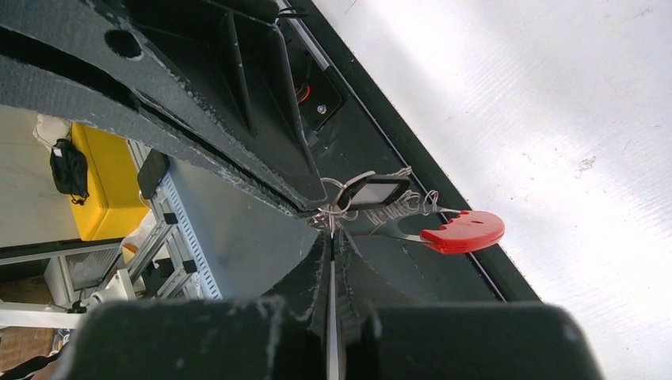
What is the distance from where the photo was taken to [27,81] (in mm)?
105

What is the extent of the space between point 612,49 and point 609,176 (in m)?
0.118

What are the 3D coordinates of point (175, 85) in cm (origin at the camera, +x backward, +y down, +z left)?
(-10.9, -3.5, 5.2)

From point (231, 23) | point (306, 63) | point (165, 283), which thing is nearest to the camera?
point (231, 23)

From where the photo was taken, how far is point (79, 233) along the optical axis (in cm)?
223.3

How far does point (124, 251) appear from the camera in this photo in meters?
2.473

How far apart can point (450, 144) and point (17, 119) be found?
121.32 inches

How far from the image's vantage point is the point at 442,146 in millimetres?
415

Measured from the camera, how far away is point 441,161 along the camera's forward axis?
1.362ft

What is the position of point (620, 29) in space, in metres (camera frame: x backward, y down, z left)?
(-0.313, -0.151, -0.262)

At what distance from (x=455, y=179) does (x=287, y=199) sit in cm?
31.6

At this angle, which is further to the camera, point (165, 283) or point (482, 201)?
point (165, 283)

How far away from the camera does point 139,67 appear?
0.345 ft

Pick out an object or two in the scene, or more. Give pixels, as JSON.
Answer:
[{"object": "tiny silver keys", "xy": [399, 208]}, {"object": "keyring", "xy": [335, 208]}, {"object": "black oval tag", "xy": [377, 190]}]

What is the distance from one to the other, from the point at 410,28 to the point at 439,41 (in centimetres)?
4.5

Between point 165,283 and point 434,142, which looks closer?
point 434,142

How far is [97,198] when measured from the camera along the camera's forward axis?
6.781ft

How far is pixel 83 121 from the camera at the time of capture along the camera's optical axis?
0.390 ft
